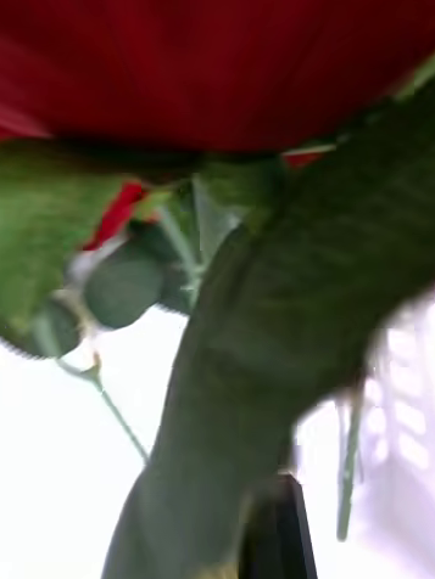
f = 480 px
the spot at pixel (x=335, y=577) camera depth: 31.0 cm.
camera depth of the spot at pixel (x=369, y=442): 32.0 cm.
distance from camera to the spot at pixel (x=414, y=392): 28.4 cm.
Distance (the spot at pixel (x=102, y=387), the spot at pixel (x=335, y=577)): 19.2 cm.
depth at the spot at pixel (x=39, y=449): 26.3 cm.
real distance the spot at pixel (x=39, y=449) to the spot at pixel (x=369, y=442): 20.3 cm.
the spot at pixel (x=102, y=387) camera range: 26.2 cm.
